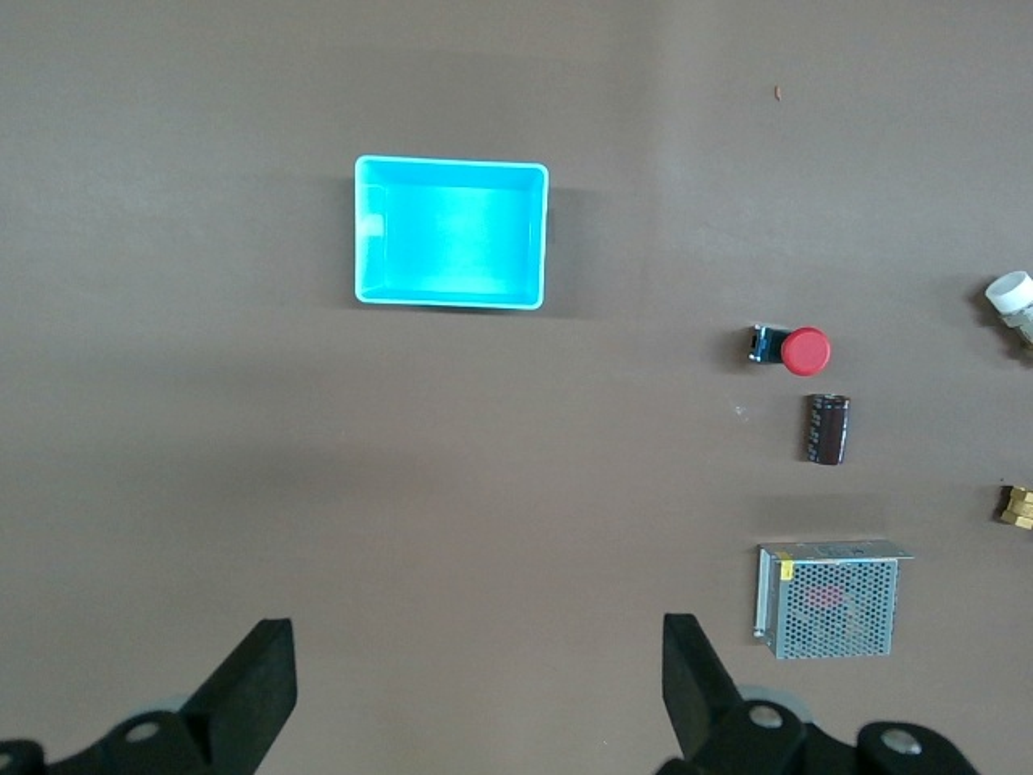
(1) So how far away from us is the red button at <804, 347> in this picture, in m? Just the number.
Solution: 0.488
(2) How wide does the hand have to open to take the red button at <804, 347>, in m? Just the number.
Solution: 0.039
